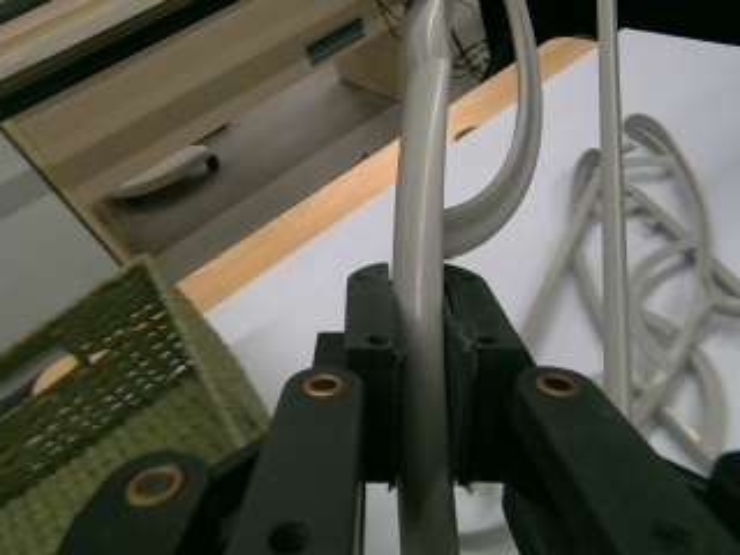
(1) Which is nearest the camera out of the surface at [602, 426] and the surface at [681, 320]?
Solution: surface at [602, 426]
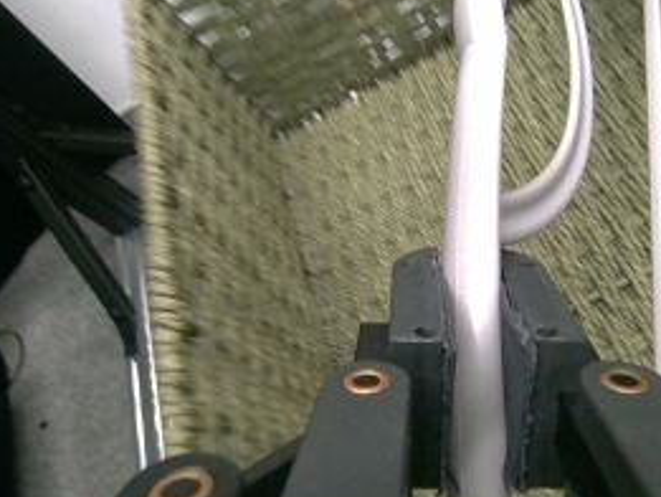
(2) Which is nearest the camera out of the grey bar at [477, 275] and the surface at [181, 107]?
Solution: grey bar at [477, 275]
